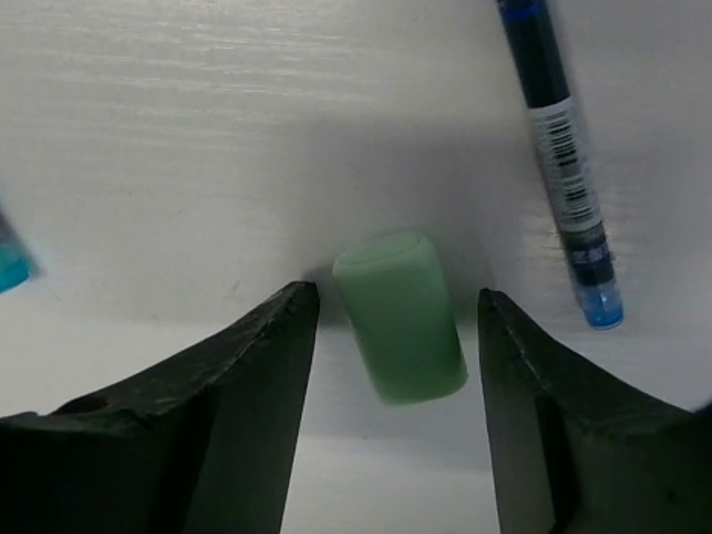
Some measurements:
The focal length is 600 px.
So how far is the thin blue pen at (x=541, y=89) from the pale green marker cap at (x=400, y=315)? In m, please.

approximately 0.06 m

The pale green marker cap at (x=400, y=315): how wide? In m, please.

approximately 0.02 m

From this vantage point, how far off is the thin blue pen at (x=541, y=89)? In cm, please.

approximately 12 cm

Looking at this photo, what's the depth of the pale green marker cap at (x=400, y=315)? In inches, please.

approximately 5 in

